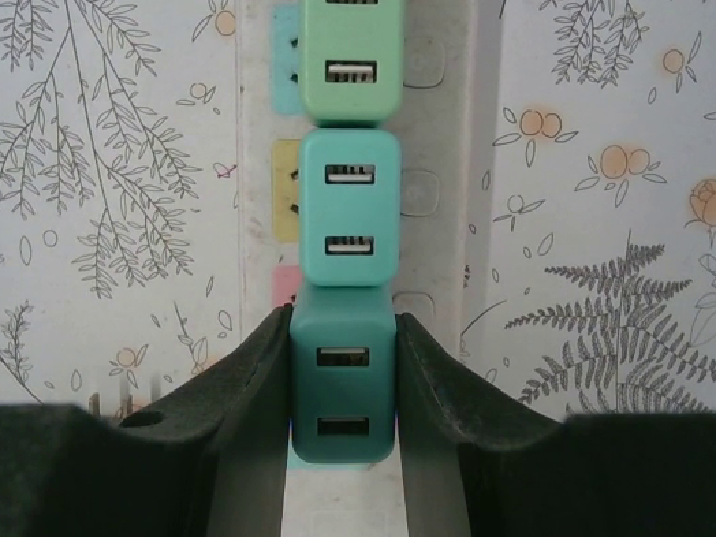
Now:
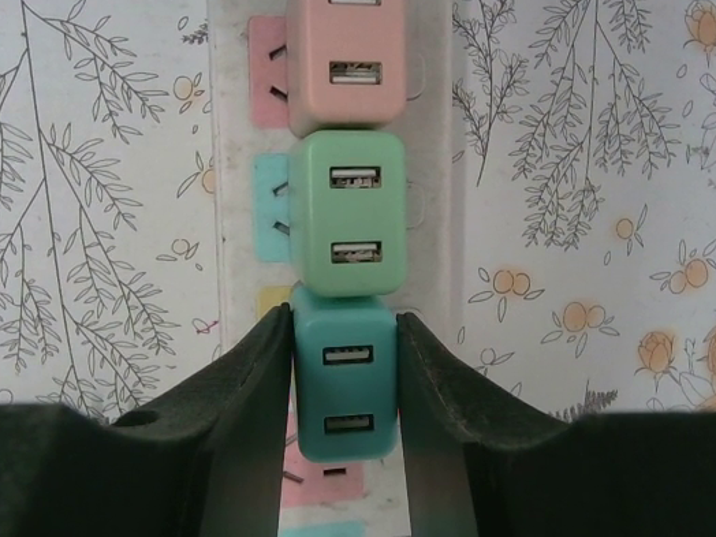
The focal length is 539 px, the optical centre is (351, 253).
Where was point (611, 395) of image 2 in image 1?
[657, 249]
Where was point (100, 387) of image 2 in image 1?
[132, 229]
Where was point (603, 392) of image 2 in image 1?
[647, 246]
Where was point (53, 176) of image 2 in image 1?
[78, 25]
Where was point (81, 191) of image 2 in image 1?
[103, 39]
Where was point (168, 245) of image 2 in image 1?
[187, 89]
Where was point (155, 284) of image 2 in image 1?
[176, 129]
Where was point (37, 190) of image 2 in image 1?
[64, 39]
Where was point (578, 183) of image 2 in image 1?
[617, 10]
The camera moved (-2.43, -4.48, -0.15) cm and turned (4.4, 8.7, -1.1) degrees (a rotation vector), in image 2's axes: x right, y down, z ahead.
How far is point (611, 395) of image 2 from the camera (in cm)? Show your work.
In image 1: (657, 249)
Lens distortion: small
Corrected for the turn = (657, 249) rotated by (-4.4, -8.7, 1.1) degrees = (557, 294)
Parallax in y = 294 − 395 = -101 px
Pixels from centre = 294 − 253 = 41 px
Depth = (focal length × move down − pixels from centre × move ahead) ÷ parallax = (539 × (-4.48) − 41 × (-0.15)) ÷ (-101) = (-2414.72 − (-6.15)) ÷ (-101) = -2408.57 ÷ (-101) = 23.8 cm
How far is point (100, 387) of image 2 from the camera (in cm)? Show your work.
In image 1: (132, 229)
Lens distortion: small
Corrected for the turn = (132, 229) rotated by (-4.4, -8.7, 1.1) degrees = (30, 265)
Parallax in y = 265 − 387 = -122 px
Pixels from centre = 265 − 253 = 12 px
Depth = (focal length × move down − pixels from centre × move ahead) ÷ parallax = (539 × (-4.48) − 12 × (-0.15)) ÷ (-122) = (-2414.72 − (-1.8)) ÷ (-122) = -2412.92 ÷ (-122) = 19.8 cm
